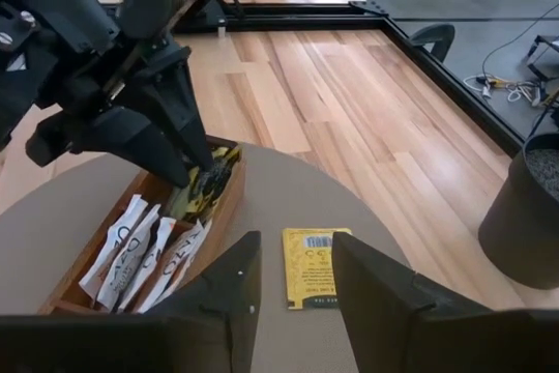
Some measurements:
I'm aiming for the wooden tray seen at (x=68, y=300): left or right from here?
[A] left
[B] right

[A]

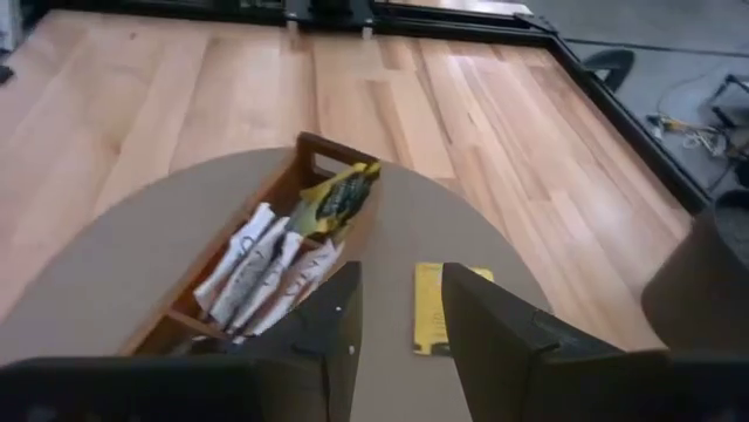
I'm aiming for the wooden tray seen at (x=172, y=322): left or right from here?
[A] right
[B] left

[B]

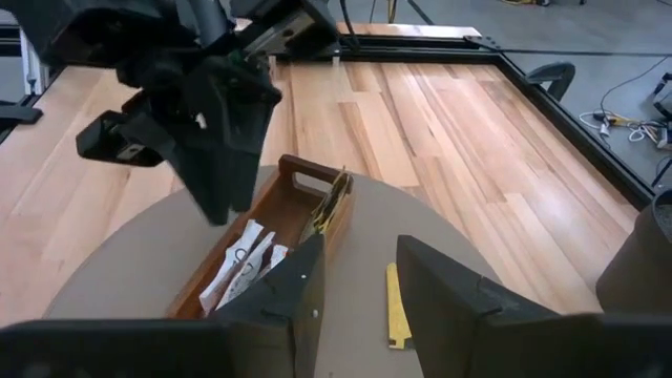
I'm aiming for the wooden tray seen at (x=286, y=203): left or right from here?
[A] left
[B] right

[A]

